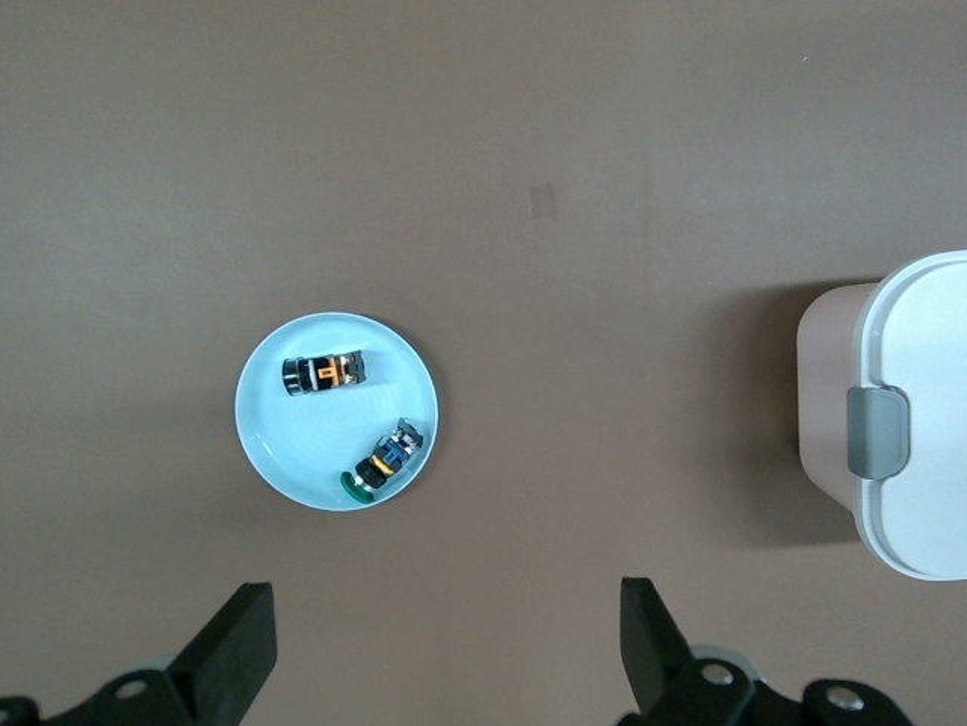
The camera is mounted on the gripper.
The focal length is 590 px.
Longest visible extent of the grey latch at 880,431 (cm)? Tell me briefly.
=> Maybe 6.6 centimeters.
